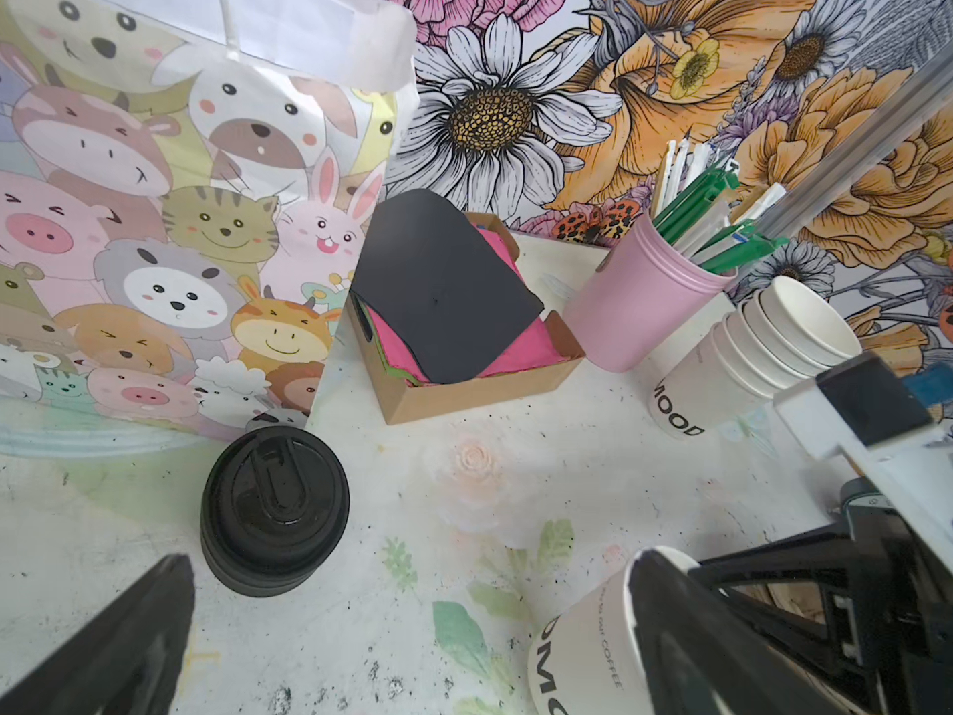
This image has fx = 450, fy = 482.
In which direction, left or right, would the black lid travel across the frame if it were taken away from the middle?
(A) left
(B) right
(A) left
To approach the black lid from its side facing away from the gripper, should you come in from the right or left, in the camera's view?
(A) right
(B) left
(B) left
